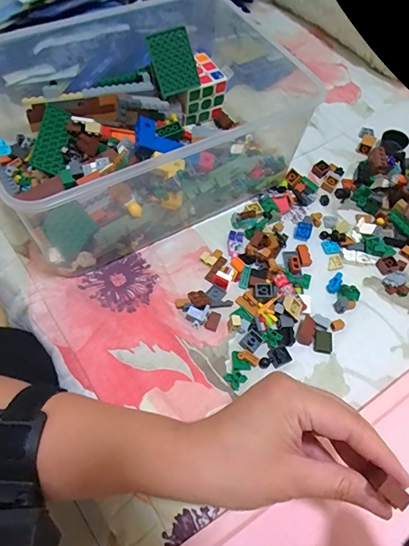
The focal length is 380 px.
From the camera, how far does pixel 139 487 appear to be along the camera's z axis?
0.225 m

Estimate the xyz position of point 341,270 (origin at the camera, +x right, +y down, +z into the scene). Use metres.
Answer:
(0.144, -0.003, 0.402)

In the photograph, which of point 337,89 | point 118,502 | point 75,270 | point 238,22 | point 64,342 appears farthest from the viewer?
point 337,89

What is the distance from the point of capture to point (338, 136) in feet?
1.671

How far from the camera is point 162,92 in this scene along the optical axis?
1.472 ft

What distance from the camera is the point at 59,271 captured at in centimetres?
37.3

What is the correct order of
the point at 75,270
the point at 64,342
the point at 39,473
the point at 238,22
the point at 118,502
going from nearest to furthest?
the point at 39,473 → the point at 118,502 → the point at 64,342 → the point at 75,270 → the point at 238,22

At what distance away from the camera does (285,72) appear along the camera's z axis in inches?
21.64

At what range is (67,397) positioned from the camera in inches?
10.27

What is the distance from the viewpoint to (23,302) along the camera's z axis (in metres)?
0.362

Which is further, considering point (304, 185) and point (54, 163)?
point (304, 185)

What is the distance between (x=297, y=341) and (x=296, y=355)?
0.014 meters

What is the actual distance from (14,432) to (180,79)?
39.0 centimetres

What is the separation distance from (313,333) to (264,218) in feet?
0.453

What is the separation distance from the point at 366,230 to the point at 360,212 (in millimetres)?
31

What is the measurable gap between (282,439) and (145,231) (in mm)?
242

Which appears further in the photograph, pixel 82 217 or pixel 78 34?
pixel 78 34

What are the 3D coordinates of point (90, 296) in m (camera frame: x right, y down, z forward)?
(-0.109, 0.022, 0.366)

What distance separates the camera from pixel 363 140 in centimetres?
49.5

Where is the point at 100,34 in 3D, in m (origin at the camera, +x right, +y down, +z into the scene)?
(-0.125, -0.287, 0.461)

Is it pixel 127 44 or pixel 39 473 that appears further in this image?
pixel 127 44

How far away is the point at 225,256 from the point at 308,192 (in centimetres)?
14.1

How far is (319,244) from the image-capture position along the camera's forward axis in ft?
1.372
